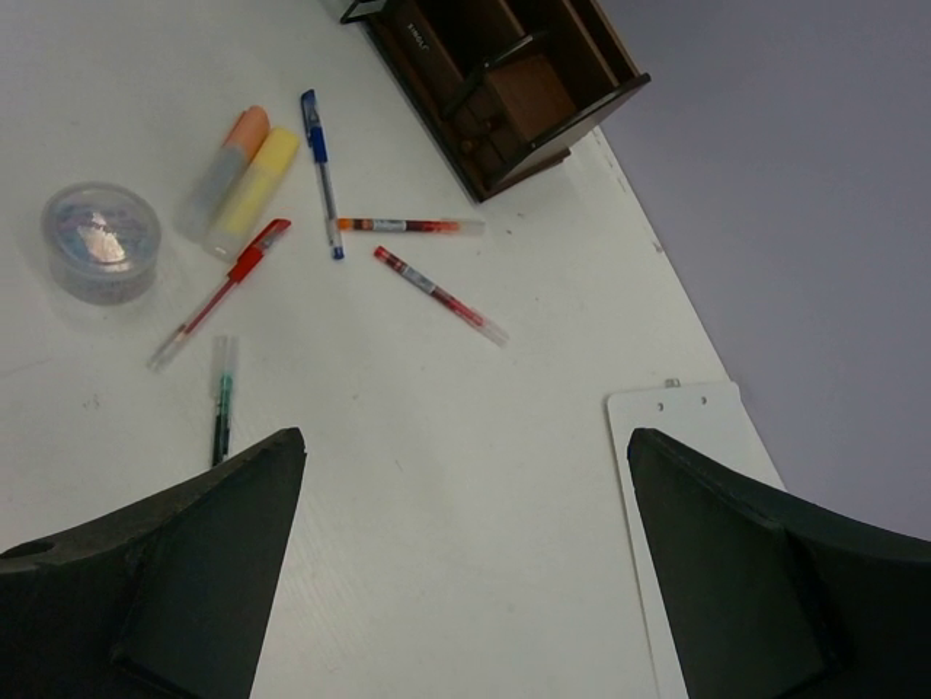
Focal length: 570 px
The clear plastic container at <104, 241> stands 1.9 in high.
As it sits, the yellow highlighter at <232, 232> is 0.7 in tall.
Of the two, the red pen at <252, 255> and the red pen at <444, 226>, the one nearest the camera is the red pen at <252, 255>.
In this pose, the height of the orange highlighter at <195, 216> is 0.7 in.
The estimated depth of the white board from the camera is 25.5 in.
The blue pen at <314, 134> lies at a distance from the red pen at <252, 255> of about 4.9 in.
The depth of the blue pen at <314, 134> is 18.4 in.
